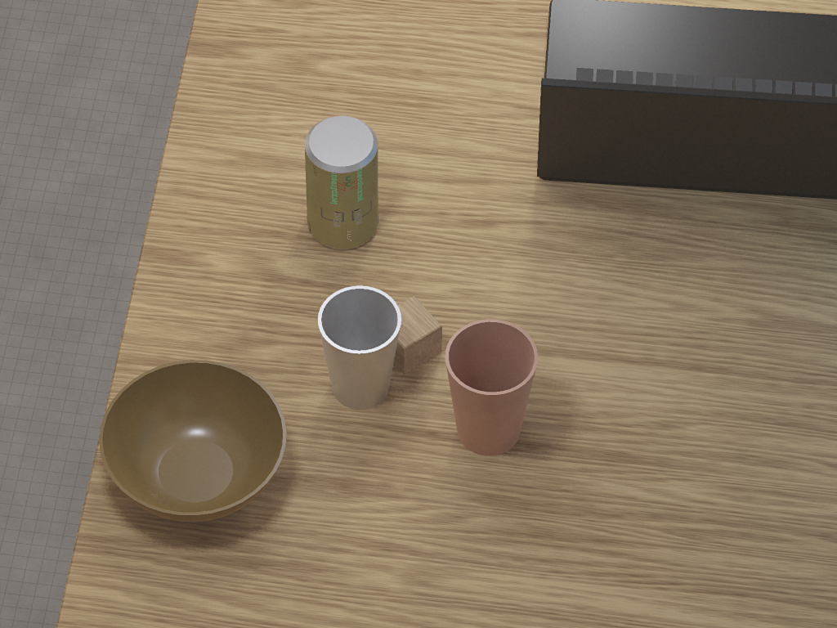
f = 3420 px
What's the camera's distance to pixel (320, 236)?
315 centimetres
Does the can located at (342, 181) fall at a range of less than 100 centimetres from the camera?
no
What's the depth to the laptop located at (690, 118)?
306 centimetres
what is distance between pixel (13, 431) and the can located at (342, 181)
87 centimetres
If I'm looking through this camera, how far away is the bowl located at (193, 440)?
303 centimetres
